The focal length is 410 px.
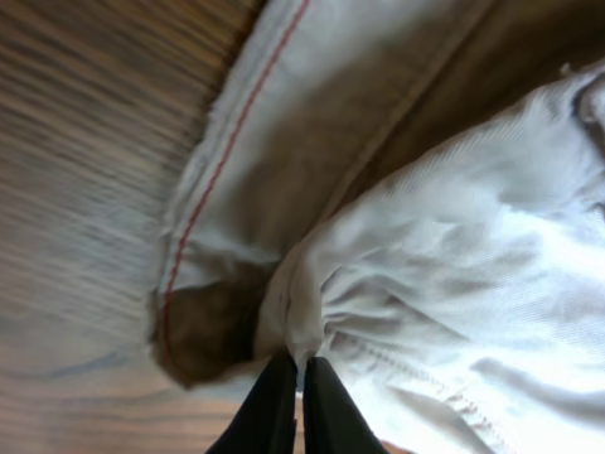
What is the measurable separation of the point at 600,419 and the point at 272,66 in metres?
0.185

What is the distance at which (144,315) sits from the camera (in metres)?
0.124

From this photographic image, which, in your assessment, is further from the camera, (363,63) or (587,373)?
(587,373)

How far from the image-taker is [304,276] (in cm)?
11.3

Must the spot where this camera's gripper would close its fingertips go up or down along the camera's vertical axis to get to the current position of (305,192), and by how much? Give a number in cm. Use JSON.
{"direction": "up", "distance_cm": 4.4}

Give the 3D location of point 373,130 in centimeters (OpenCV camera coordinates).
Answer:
(1.9, -2.5, 10.8)

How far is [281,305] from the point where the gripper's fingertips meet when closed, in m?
0.025

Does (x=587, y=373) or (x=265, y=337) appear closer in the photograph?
(x=265, y=337)

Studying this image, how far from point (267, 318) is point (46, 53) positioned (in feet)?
0.282

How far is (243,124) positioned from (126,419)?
11.4 centimetres

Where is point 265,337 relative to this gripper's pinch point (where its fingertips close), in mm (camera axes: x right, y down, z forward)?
(-10, 0, 29)

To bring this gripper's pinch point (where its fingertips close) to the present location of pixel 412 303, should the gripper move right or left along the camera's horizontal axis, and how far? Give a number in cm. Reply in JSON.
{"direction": "right", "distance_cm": 3.5}

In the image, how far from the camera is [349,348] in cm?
13.3

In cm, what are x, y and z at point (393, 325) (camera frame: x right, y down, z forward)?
(2.9, 3.2, 13.1)

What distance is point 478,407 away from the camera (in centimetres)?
15.4

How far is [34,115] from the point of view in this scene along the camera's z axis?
9.4 cm

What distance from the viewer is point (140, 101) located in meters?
0.095

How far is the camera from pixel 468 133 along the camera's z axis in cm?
10.2

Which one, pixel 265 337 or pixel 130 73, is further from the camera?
pixel 265 337

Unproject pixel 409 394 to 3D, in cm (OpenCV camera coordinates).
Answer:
(3.8, 6.0, 14.7)

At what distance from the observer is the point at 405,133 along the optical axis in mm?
108

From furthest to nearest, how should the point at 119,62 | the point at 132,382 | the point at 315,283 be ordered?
the point at 132,382 → the point at 315,283 → the point at 119,62

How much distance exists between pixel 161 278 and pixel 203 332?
2.4 cm

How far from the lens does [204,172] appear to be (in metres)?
0.104

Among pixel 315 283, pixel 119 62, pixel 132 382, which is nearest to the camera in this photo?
pixel 119 62

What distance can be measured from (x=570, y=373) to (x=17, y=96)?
193mm

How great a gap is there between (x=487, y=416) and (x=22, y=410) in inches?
6.61
